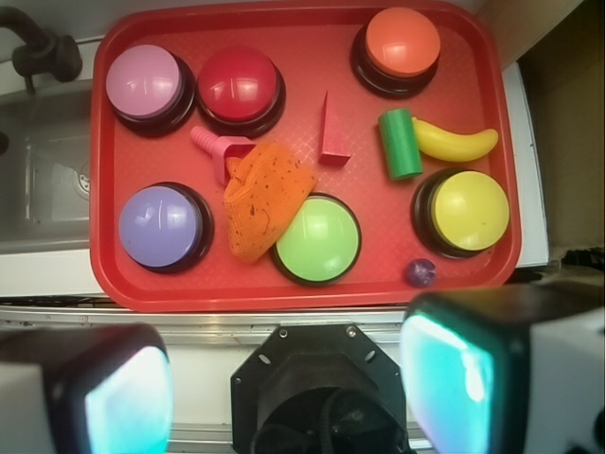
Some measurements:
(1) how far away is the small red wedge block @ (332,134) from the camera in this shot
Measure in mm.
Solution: 273 millimetres, roughly.
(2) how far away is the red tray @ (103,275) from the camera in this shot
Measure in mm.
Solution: 289 millimetres, roughly.
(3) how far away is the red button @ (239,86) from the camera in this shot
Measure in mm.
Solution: 270 millimetres, roughly.
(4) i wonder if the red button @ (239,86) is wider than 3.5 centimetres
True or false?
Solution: True
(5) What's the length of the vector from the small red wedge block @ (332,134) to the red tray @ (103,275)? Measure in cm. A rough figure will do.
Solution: Approximately 25 centimetres.
